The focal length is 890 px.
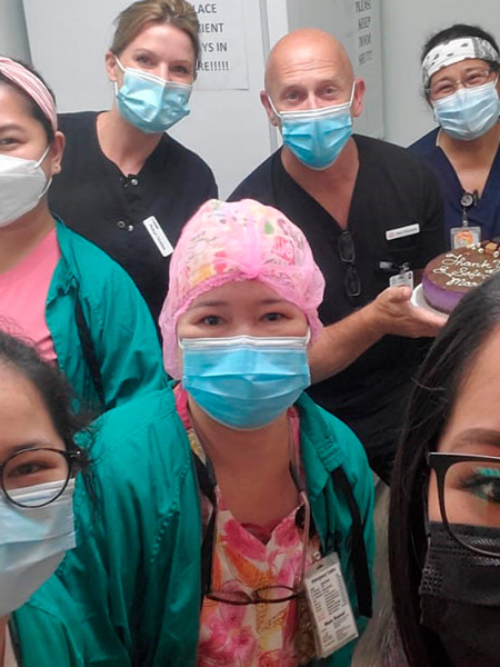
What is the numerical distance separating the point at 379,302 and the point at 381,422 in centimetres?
36

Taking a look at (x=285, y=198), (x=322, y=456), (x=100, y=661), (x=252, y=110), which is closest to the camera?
(x=100, y=661)

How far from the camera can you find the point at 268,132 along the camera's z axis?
2.95 m

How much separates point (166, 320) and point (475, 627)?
84 cm

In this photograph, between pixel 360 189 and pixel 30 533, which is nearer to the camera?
pixel 30 533

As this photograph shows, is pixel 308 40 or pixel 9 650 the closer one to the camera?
pixel 9 650

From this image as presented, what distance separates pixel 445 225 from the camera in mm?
2203

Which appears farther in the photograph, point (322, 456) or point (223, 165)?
point (223, 165)

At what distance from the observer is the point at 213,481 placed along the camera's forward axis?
1.35 meters

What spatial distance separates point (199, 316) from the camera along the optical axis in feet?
4.53

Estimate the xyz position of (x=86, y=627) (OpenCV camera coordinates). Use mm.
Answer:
(-211, 380, 1171)

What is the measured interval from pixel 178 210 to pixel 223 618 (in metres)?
1.09

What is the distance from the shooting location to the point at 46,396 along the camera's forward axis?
97cm

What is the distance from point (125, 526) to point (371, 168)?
116 cm

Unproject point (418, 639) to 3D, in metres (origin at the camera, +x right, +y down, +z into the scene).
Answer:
(0.15, 0.27, 0.80)

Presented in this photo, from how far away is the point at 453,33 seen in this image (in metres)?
2.38

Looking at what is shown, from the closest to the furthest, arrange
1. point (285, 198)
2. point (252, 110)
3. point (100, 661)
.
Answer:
point (100, 661) < point (285, 198) < point (252, 110)

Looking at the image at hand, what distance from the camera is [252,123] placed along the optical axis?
2.96m

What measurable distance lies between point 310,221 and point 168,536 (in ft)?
3.10

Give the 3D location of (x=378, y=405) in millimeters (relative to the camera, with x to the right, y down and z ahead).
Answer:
(291, 162, 2015)

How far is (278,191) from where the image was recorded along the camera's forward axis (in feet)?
6.72

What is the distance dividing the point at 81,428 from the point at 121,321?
56 centimetres

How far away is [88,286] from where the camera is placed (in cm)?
159
